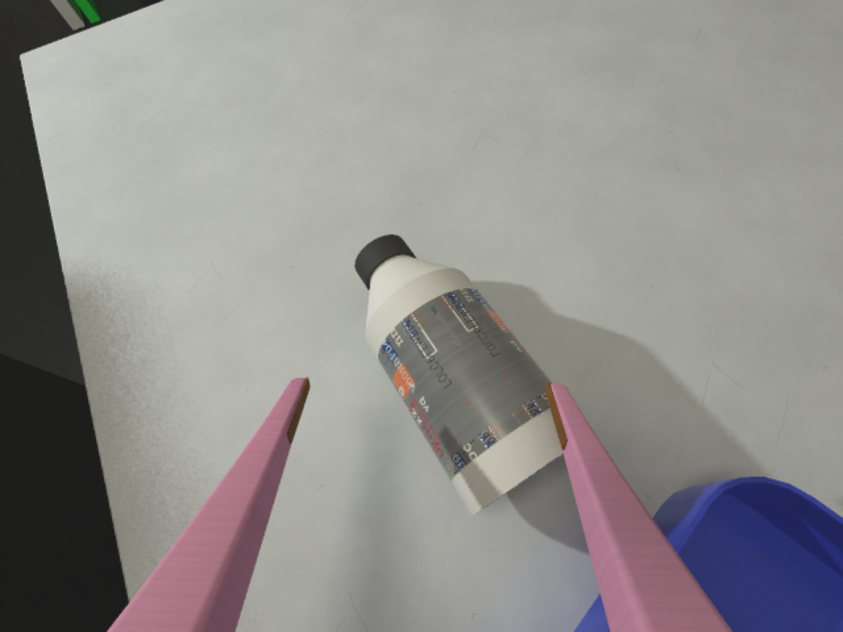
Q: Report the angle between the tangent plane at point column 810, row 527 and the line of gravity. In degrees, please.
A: 0 deg.
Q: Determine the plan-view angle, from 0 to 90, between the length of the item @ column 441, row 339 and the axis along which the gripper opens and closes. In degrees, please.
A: 57 deg.
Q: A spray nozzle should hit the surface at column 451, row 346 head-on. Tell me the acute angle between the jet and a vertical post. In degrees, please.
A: 6 deg.
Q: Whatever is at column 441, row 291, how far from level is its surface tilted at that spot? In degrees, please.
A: 16 deg.
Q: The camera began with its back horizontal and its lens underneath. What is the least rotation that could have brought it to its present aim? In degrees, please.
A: 27 deg.
